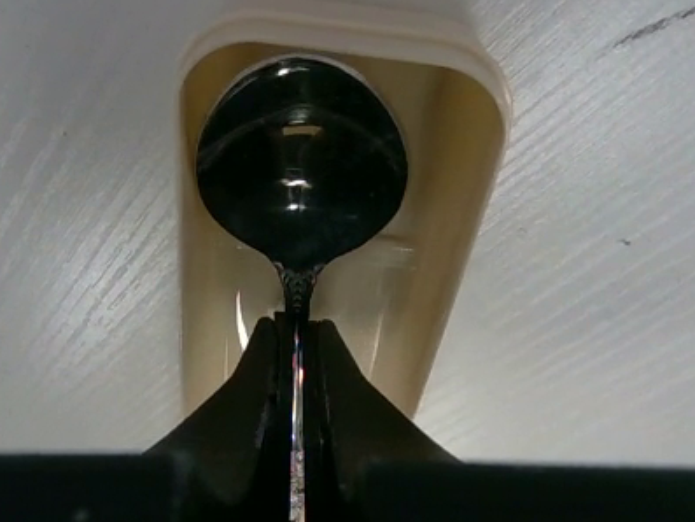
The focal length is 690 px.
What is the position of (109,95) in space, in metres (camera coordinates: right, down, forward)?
(-0.043, -0.030, 0.121)

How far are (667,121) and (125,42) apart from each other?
94 mm

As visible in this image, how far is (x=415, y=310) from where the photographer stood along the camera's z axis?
0.153m

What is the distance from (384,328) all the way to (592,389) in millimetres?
55

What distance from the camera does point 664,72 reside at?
0.376 feet

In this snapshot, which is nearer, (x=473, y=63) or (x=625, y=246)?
(x=473, y=63)

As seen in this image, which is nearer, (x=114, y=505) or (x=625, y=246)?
(x=114, y=505)

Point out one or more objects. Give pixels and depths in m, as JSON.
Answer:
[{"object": "spoon", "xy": [301, 162], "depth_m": 0.112}, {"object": "shallow cream holder", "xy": [477, 162], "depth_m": 0.127}]

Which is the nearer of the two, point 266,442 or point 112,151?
point 266,442

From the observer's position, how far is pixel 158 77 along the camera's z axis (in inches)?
4.64

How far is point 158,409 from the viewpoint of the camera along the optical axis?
18.4 centimetres

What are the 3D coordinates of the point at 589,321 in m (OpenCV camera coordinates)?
(0.053, 0.013, 0.154)

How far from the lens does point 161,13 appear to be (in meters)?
0.110

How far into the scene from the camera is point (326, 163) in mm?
113

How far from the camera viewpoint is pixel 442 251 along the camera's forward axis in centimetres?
14.2

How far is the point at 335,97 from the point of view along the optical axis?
0.109 m
